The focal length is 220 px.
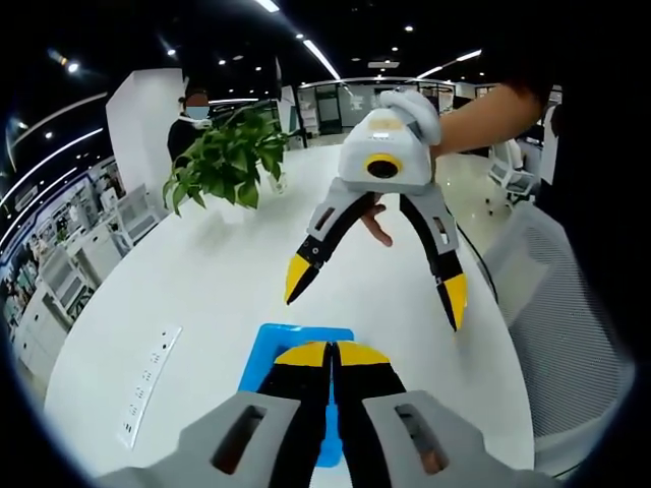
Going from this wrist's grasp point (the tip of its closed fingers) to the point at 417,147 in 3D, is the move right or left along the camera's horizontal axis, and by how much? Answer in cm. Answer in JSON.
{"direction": "right", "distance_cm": 5.8}

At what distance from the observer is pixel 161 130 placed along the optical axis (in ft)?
6.827

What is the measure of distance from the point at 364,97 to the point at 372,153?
642.6 cm

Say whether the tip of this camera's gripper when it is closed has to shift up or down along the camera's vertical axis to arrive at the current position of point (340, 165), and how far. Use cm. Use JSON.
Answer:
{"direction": "up", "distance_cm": 12.2}

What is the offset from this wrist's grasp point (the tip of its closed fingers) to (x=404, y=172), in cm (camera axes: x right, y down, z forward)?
(5.2, -11.3, 3.3)

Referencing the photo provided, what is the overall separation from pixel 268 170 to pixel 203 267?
0.321 metres

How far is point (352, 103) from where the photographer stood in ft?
16.811

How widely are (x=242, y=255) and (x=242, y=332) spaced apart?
229 mm

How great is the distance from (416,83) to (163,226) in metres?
6.611

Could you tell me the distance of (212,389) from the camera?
0.225 meters

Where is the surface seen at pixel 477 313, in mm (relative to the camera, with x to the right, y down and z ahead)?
(240, 112, 275)

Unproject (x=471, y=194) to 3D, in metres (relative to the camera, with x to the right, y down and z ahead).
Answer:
(1.919, -0.676, 2.396)

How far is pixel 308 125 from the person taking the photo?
5648mm

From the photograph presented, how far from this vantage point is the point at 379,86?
472.5 centimetres

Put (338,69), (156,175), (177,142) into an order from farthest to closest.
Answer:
1. (338,69)
2. (156,175)
3. (177,142)

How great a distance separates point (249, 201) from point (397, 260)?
0.404 metres

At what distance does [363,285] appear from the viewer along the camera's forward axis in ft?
1.221

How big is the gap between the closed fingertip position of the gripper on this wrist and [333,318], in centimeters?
21.5

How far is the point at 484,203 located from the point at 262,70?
16.607ft

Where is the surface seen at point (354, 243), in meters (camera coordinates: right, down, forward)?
(0.055, -0.003, 0.478)

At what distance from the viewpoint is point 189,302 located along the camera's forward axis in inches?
14.81

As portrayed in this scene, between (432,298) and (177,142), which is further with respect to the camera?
(177,142)

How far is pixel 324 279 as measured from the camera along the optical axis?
1.303 ft

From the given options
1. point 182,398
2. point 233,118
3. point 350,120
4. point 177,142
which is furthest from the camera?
point 350,120

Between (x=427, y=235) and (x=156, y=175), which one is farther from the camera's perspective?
(x=156, y=175)

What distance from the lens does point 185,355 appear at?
27.1 cm

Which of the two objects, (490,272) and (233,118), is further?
(233,118)
